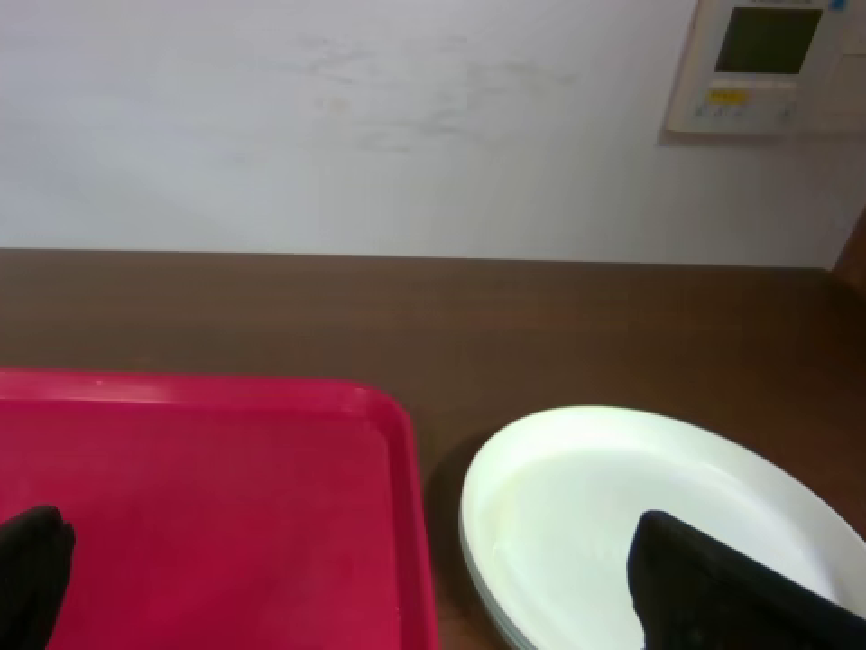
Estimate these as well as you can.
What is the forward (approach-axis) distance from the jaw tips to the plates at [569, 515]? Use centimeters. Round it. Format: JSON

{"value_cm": 17}

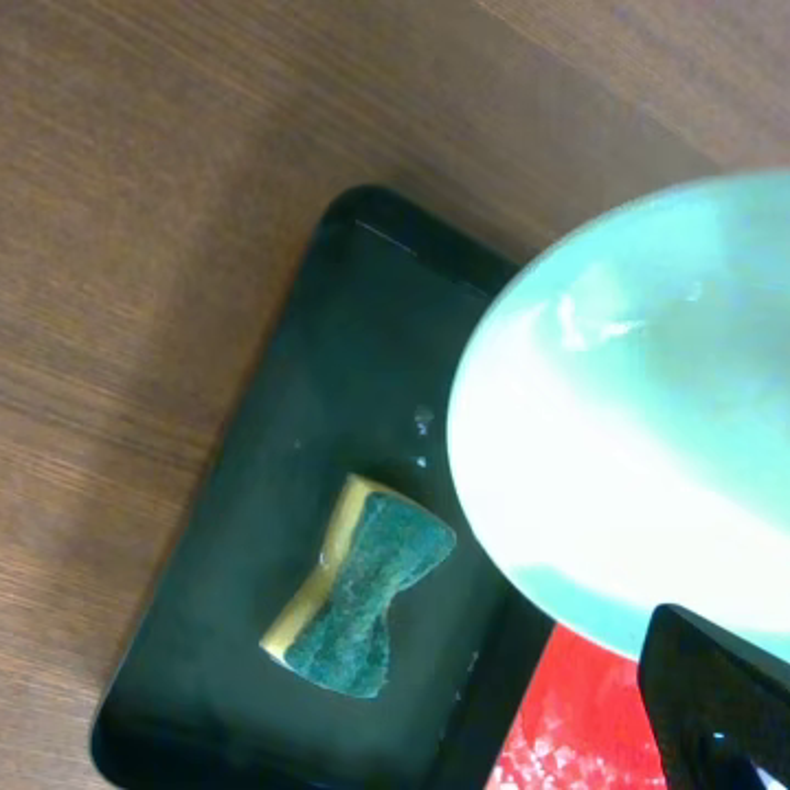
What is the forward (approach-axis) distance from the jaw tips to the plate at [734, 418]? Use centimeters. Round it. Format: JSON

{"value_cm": 13}

